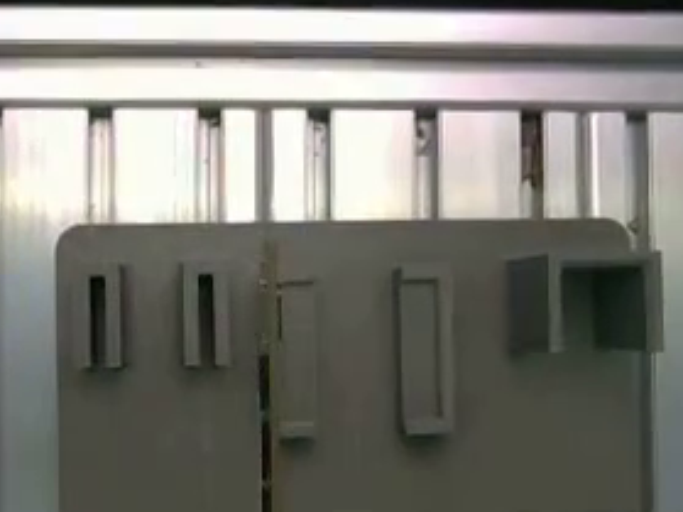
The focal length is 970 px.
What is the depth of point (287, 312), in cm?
33.6
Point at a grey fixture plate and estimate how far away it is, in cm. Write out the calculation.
Position in the image: (436, 427)
Endpoints: (59, 490), (647, 484)
Apparent size = sqrt((647 - 59)**2 + (490 - 484)**2) = 588 px
Real size ~ 21.2 cm
Distance = focal length * real size / apparent size = 970 * 21.2 / 588 = 35.0 cm
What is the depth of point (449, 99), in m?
0.358
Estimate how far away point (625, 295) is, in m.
0.329
